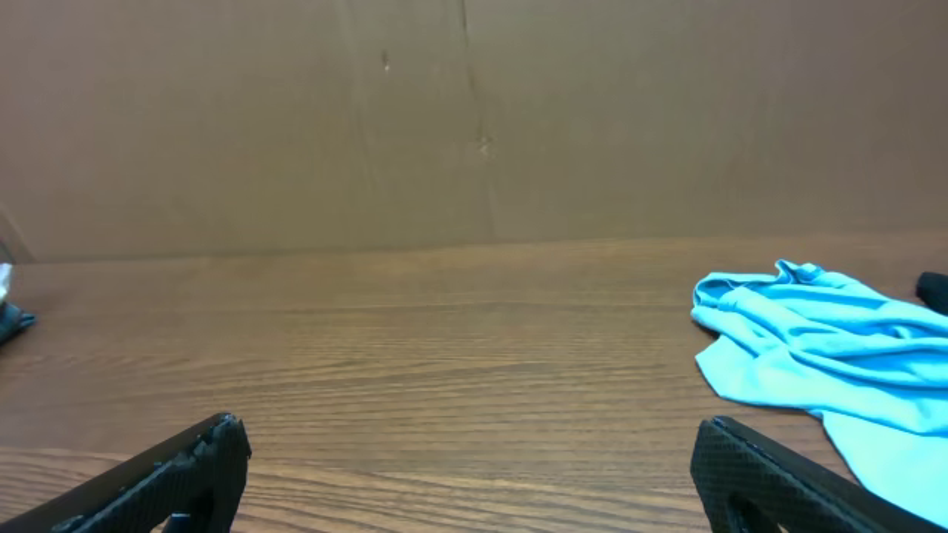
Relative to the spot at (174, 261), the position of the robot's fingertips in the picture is lower.
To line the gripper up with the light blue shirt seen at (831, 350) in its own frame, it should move 10 in to the right and 5 in down.
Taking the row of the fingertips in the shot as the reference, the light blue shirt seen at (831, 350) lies above it.
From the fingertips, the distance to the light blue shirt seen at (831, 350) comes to 14 in.
